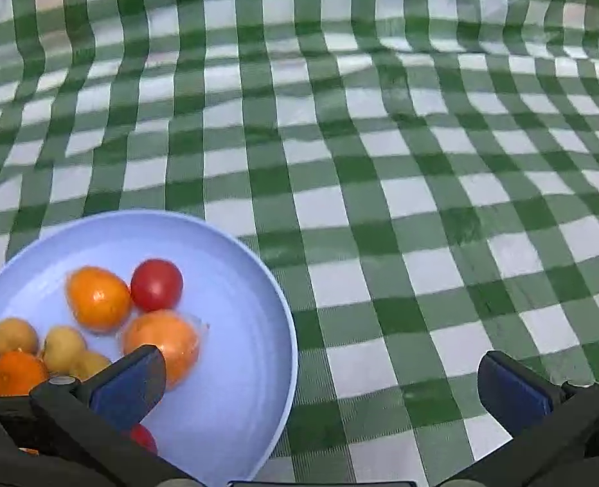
foreground pick, the point at (293, 293) vs the point at (473, 87)	The point at (293, 293)
spatial distance the point at (216, 199) to the point at (293, 293)	3.6 inches
dist the point at (517, 303) to the point at (333, 248)	4.8 inches
distant one of the point at (333, 248), the point at (299, 447)	The point at (333, 248)
depth reading for the point at (216, 199)	12.9 inches
the point at (517, 303) depth value	10.9 inches
